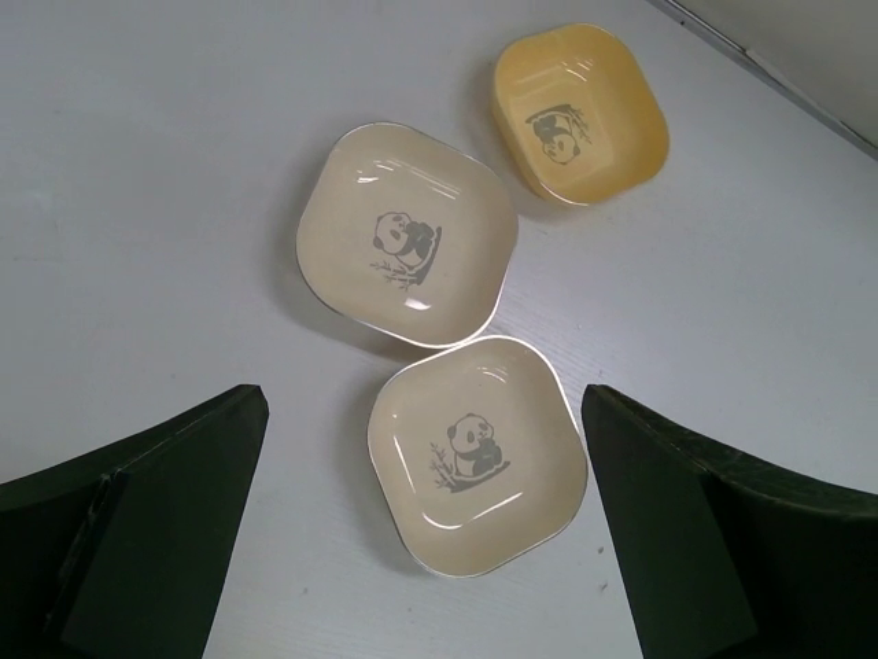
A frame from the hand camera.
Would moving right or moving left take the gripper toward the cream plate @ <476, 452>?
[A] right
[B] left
A
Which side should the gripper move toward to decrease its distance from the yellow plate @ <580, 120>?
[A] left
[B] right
B
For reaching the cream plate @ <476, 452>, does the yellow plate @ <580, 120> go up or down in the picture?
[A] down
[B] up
A
